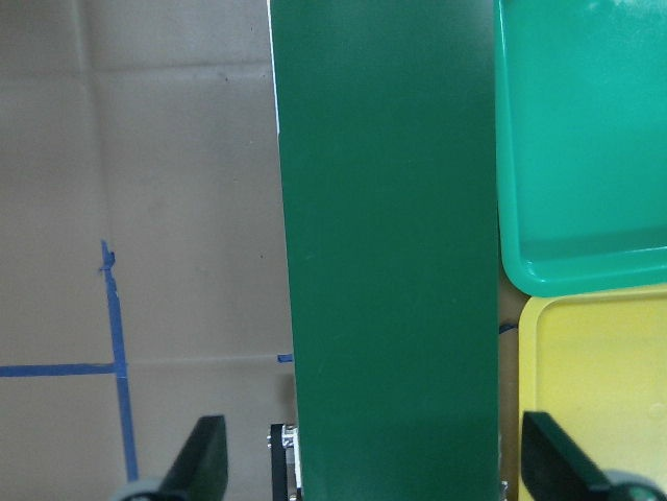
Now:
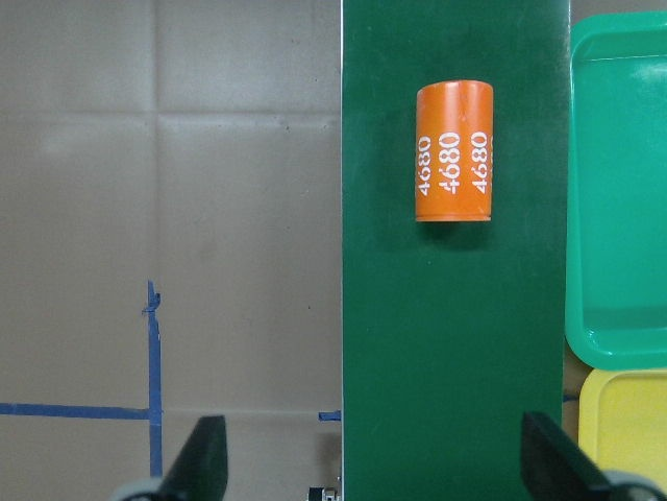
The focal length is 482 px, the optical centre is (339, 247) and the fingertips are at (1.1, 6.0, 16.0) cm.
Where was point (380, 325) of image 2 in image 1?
[324, 270]
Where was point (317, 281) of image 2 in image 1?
[267, 231]
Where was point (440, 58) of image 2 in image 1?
[367, 6]
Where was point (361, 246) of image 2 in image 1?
[301, 195]
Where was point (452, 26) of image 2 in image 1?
out of view
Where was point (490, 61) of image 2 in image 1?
[412, 5]
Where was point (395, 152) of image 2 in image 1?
[330, 101]
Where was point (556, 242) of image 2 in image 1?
[486, 183]
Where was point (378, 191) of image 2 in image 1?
[316, 140]
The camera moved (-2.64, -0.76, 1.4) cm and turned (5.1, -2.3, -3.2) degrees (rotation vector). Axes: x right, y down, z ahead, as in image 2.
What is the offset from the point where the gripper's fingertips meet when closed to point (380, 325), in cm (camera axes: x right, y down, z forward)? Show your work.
Match in image 1: (324, 270)
Lens distortion: small
Without the rotation = (324, 270) rotated by (-5.1, 2.3, 3.2) degrees = (341, 313)
Disparity in x = 341 - 380 = -39 px
Pixels from centre = 341 - 339 = 2 px
Depth = (focal length * move right - pixels from centre * move ahead) / disparity = (482 * (-2.64) - 2 * 1.4) / (-39) = (-1272.48 - 2.8) / (-39) = -1275.28 / (-39) = 32.7 cm
Right of the camera = (x - centre x) * depth / focal length = (380 - 339) * 32.7 / 482 = 2.8 cm
Down from the camera = (y - centre y) * depth / focal length = (325 - 247) * 32.7 / 482 = 5.3 cm
From the fingertips = (right, down, depth) - fingertips = (2.8, 5.3, 32.7) - (1.1, 6.0, 16.0) = (1.7, -0.7, 16.7) cm
Between the fingers? no
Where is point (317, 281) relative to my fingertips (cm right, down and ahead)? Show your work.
Match in image 1: (267, 231)
Lens distortion: small
Without the rotation = (267, 231) rotated by (-5.1, 2.3, 3.2) degrees = (286, 270)
Disparity in x = 286 - 317 = -31 px
Pixels from centre = 286 - 339 = -53 px
Depth = (focal length * move right - pixels from centre * move ahead) / disparity = (482 * (-2.64) - (-53) * 1.4) / (-31) = (-1272.48 - (-74.2)) / (-31) = -1198.28 / (-31) = 38.7 cm
Right of the camera = (x - centre x) * depth / focal length = (317 - 339) * 38.7 / 482 = -1.8 cm
Down from the camera = (y - centre y) * depth / focal length = (281 - 247) * 38.7 / 482 = 2.7 cm
From the fingertips = (right, down, depth) - fingertips = (-1.8, 2.7, 38.7) - (1.1, 6.0, 16.0) = (-2.9, -3.3, 22.7) cm
Between the fingers? no
